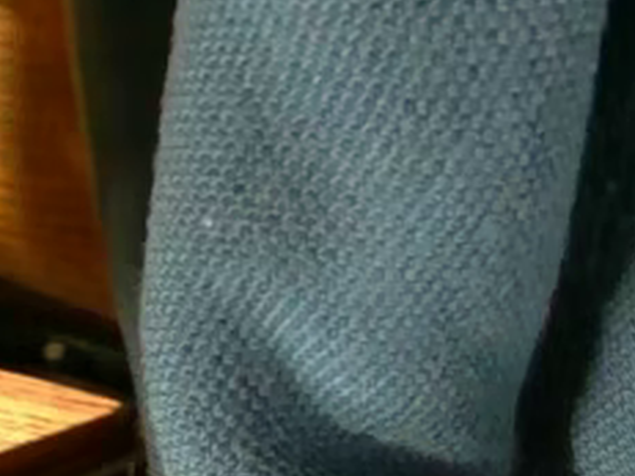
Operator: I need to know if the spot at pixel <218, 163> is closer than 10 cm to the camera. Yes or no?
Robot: yes
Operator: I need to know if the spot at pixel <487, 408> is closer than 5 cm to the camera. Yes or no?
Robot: no
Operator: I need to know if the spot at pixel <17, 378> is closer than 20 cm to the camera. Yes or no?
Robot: yes
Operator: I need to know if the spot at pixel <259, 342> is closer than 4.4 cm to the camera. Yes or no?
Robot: no
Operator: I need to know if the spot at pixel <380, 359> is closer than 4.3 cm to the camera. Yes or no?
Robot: no
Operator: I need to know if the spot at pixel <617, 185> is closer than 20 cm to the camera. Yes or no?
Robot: yes
